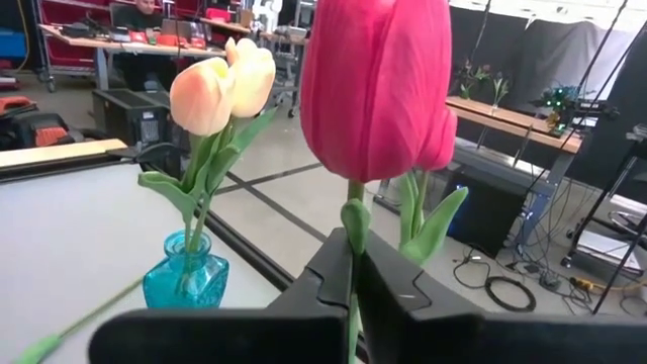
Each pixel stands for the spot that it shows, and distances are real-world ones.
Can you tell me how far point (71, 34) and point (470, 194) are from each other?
10.124ft

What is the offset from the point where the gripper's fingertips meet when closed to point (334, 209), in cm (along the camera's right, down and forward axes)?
(5.2, 16.6, 222.8)

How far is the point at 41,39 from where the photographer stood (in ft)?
10.332

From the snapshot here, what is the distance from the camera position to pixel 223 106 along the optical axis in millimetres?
182

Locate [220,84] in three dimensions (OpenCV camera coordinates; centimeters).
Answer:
(-5.5, -5.3, 17.2)

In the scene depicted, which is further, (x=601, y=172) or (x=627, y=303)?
(x=601, y=172)

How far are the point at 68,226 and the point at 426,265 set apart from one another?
1.809 meters

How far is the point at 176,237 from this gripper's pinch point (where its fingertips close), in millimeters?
285

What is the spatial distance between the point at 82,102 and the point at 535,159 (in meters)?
3.938

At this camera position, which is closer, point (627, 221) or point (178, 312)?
point (178, 312)

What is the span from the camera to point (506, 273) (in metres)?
2.068

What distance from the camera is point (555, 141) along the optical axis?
194.2 centimetres

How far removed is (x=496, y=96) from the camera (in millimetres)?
2292

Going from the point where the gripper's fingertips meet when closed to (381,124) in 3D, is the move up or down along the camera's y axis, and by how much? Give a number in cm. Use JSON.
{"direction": "up", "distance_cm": 3.3}

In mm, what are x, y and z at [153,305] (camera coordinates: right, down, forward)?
(-178, 126, 334)

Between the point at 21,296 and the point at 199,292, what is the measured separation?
23.5 centimetres

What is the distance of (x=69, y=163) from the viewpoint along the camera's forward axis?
0.632 metres

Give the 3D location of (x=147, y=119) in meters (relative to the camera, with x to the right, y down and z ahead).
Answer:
(-1.115, -0.401, 2.028)

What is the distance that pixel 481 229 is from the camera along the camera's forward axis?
7.062ft

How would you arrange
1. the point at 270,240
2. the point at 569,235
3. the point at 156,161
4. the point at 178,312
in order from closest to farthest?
the point at 178,312 < the point at 156,161 < the point at 270,240 < the point at 569,235

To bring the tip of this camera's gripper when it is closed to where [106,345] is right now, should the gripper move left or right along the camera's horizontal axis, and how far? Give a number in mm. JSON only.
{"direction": "left", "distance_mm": 35}

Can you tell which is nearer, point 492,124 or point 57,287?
point 57,287

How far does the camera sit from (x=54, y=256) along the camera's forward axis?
0.438m

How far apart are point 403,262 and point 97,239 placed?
1.785ft

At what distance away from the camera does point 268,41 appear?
3458mm

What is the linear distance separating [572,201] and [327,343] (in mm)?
3976

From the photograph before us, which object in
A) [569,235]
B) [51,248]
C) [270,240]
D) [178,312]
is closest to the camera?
[178,312]
